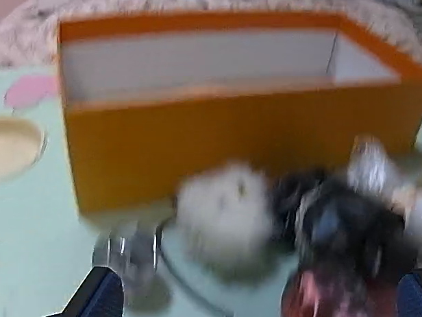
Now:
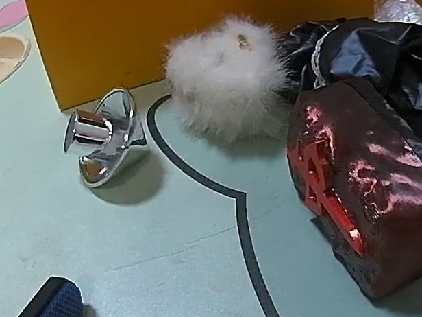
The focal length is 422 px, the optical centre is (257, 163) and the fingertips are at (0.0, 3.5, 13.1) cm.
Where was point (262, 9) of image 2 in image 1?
[257, 149]
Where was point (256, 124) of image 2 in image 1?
[245, 261]
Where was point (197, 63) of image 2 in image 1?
[203, 204]
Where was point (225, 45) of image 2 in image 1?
[226, 189]
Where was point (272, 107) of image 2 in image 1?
[259, 251]
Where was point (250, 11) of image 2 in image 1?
[248, 155]
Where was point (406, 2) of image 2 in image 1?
[378, 157]
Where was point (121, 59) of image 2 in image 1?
[137, 181]
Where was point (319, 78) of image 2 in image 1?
[301, 238]
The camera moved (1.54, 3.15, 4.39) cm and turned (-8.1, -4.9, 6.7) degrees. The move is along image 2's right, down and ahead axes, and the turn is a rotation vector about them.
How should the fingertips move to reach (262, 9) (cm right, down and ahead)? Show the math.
In image 1: (257, 149)
Lens distortion: too large to triangulate
Estimated depth ~ 18.7 cm
Right of the camera ~ 0.2 cm
Down from the camera ~ -7.1 cm
Offset = (right, down, depth) - fingertips = (0.2, -7.1, 18.7) - (0.0, 3.5, 13.1) = (0.2, -10.6, 5.6) cm
Is that point where the fingertips would close? no
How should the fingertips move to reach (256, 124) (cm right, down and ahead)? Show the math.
In image 1: (245, 261)
Lens distortion: small
With the camera's turn undone = (245, 261) rotated by (8.1, 4.9, -6.7) degrees = (289, 199)
Disparity in y = 199 - 124 = 75 px
Pixels from centre = 199 - 163 = 36 px
Depth = (focal length * move down - pixels from centre * move ahead) / disparity = (422 * 3.15 - 36 * 4.39) / 75 = (1329.3 - 158.04) / 75 = 1171.26 / 75 = 15.6 cm
Right of the camera = (x - centre x) * depth / focal length = (256 - 257) * 15.6 / 422 = 0.0 cm
Down from the camera = (y - centre y) * depth / focal length = (124 - 163) * 15.6 / 422 = -1.4 cm
Offset = (right, down, depth) - fingertips = (0.0, -1.4, 15.6) - (0.0, 3.5, 13.1) = (0.0, -4.9, 2.5) cm
Is that point where the fingertips would close? no
